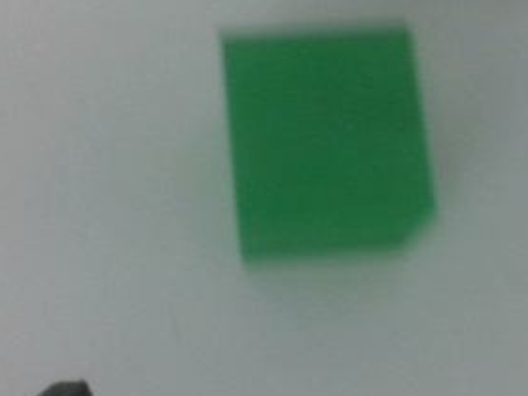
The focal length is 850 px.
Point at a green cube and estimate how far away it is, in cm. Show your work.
Location: (330, 150)
Opposite edges: (231, 148), (423, 131)
Span in pixels = sqrt((423 - 231)^2 + (148 - 131)^2) = 193 px
True span: about 4.9 cm
Depth = focal length * true span / span in pixels = 850 * 4.9 / 193 = 21.6 cm
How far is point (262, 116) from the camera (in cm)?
21.6
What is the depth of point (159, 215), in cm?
25.9
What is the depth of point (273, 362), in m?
0.251
